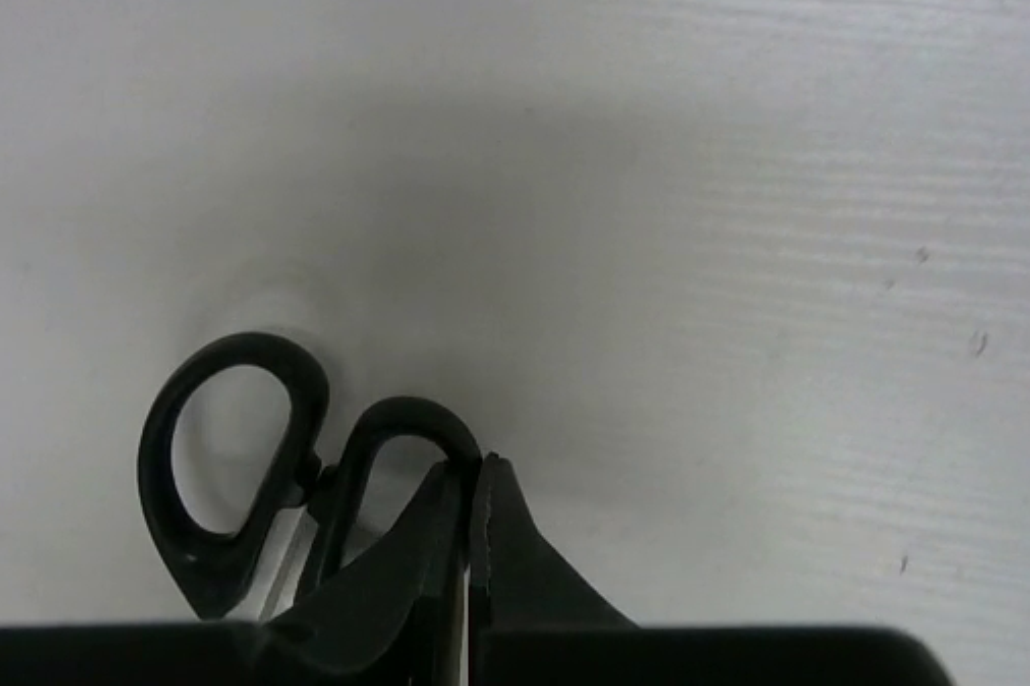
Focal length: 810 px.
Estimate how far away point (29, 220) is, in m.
0.163
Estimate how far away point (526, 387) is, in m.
0.157
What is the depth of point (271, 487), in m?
0.153
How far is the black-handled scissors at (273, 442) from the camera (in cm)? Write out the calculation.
Real span ≈ 4.5 cm
Edge pixels: (205, 349), (345, 539)
Span in the image = √((345 − 205)² + (539 − 349)²) = 236 px
Depth = focal length × real span ÷ span in the image = 810 × 4.5 ÷ 236 = 15.4 cm
